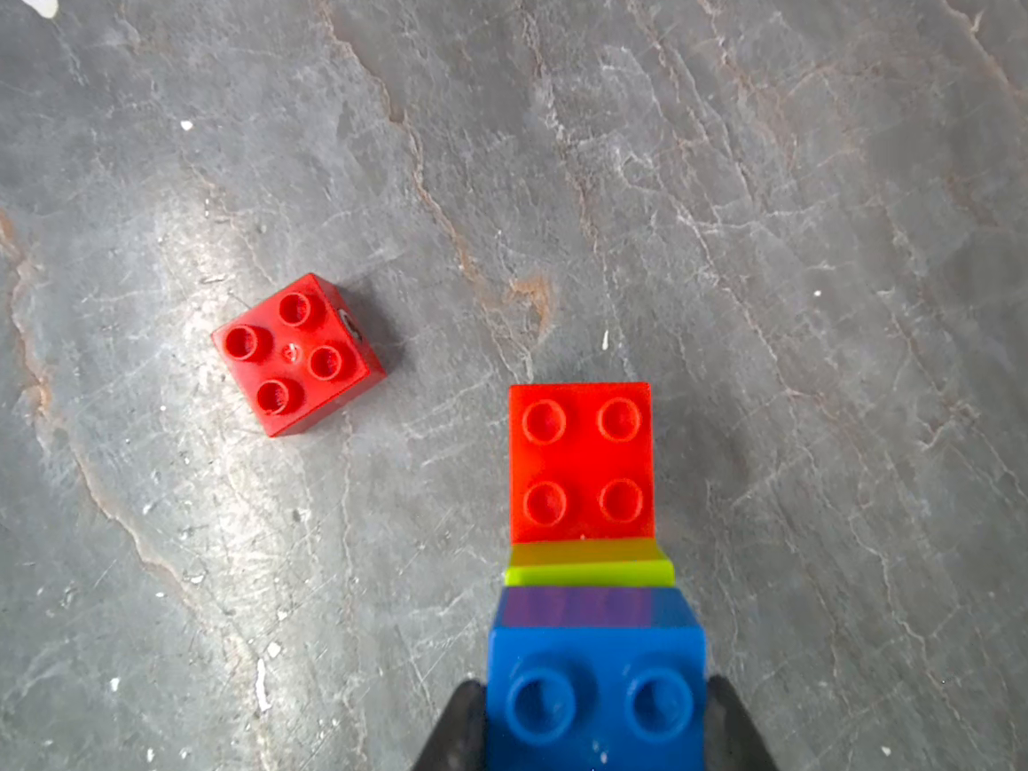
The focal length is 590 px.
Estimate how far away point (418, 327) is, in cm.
18.6
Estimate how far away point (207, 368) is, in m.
0.180
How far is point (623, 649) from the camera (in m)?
0.086
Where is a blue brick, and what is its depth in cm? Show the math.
Position in the image: (593, 706)
Opposite edges: (487, 729), (701, 729)
Span in the image = 701 − 487 = 214 px
Actual span ≈ 3.0 cm
Depth = focal length × actual span ÷ span in the image = 590 × 3.0 ÷ 214 = 8.3 cm
